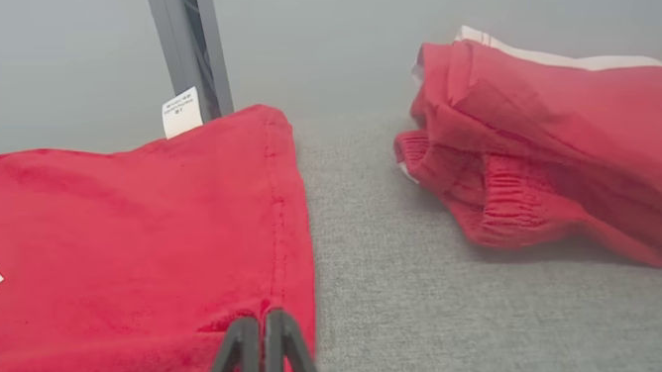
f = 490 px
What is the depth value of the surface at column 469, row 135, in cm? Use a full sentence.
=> In camera coordinates, the surface at column 469, row 135 has a depth of 20.2 centimeters.
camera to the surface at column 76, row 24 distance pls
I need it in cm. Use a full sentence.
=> The surface at column 76, row 24 lies at roughly 57.2 centimeters from the camera.
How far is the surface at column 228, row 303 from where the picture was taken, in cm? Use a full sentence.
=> The z-distance from the camera to the surface at column 228, row 303 is 17.3 centimeters.
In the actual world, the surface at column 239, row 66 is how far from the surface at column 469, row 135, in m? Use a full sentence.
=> In the real scene, the surface at column 239, row 66 and the surface at column 469, row 135 are separated by 0.456 meters, point to point.
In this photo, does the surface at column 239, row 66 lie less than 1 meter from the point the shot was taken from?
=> yep
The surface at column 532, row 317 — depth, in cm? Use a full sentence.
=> The camera is separated from the surface at column 532, row 317 by 18.0 centimeters.
